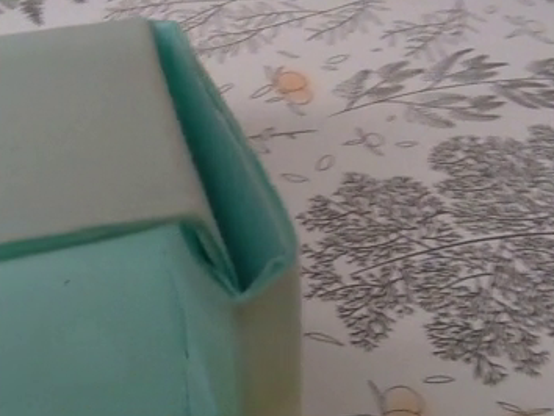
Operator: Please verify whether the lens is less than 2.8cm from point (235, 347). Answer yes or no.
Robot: No
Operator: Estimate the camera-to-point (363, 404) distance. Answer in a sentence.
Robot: Along the camera's viewing axis, point (363, 404) is 15.0cm out.
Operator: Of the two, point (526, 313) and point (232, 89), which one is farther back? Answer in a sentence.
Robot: Measured from the camera, the farther of point (526, 313) and point (232, 89) is point (232, 89).
